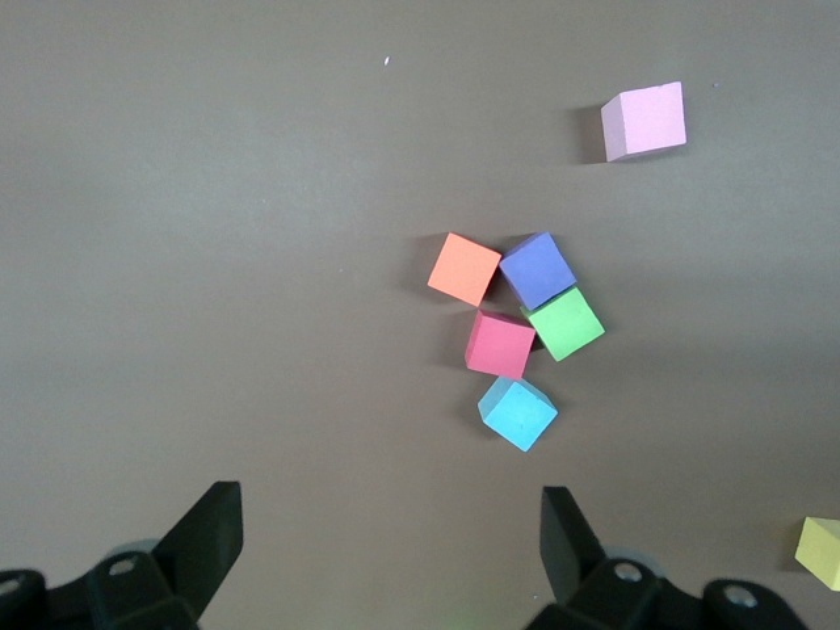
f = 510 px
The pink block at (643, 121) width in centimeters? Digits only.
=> 7.7
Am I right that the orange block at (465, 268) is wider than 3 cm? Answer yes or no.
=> Yes
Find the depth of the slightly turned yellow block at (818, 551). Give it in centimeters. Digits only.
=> 61.5
